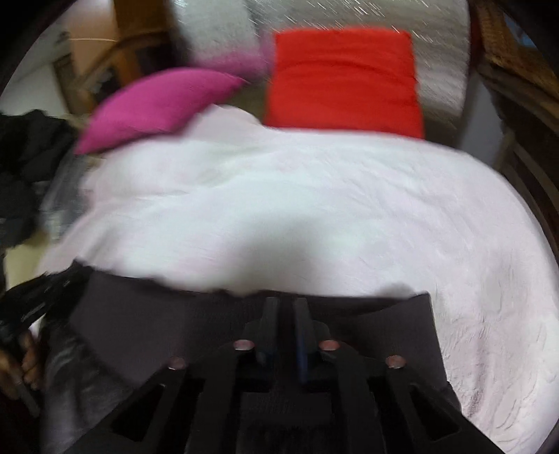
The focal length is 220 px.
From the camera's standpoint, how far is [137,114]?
295mm

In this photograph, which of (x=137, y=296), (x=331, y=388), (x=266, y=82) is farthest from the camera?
(x=266, y=82)

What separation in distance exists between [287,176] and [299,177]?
0.061ft

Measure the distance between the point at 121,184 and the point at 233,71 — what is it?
0.559 m

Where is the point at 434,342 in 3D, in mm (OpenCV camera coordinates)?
(118, 76, 125)

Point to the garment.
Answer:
(66, 376)

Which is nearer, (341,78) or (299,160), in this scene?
(299,160)

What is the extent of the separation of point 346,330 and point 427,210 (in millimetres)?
199

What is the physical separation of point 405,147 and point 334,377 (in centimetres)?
42.8

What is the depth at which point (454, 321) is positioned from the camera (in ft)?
0.473

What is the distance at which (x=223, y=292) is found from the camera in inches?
7.82

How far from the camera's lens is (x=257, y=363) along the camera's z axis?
7.4 centimetres

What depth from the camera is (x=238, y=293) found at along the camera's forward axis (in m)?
0.199

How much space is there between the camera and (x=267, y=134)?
397 millimetres

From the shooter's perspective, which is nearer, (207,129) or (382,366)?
(382,366)

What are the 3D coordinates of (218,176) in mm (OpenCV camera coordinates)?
(-114, -121, 354)

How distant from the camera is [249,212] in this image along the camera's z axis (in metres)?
0.272

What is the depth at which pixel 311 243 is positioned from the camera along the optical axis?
0.738ft
